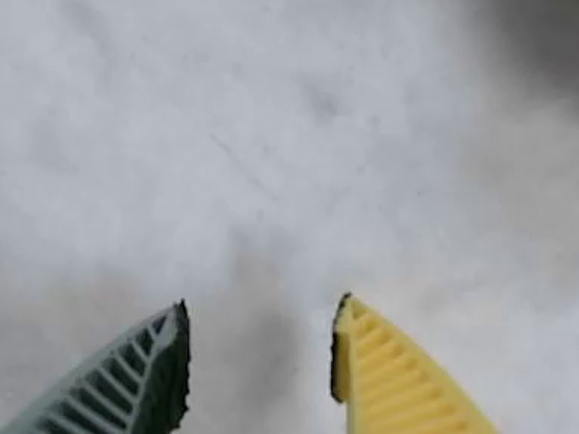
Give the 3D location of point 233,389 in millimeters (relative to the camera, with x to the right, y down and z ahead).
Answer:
(-13, 40, 157)

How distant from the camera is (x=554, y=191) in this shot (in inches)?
6.43

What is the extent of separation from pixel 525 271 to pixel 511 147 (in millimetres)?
29

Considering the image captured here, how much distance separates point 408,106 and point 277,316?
0.059 meters

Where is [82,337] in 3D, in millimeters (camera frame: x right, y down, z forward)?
(-49, 28, 158)

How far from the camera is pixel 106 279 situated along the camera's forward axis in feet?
0.526

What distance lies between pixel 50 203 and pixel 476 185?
0.335 feet

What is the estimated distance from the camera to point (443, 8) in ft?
0.551

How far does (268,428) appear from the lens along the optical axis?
0.512 ft

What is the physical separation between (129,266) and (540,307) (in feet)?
0.311

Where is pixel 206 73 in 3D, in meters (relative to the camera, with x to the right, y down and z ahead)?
(-0.021, -0.036, 0.168)

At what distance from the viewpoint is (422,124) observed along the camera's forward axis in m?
0.166

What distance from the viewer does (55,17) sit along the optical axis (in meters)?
0.170

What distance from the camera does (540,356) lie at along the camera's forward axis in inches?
6.21

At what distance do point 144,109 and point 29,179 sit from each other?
0.033 meters

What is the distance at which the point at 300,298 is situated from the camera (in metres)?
0.160

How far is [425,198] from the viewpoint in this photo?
0.536 ft

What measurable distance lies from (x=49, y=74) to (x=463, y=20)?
10.3 cm
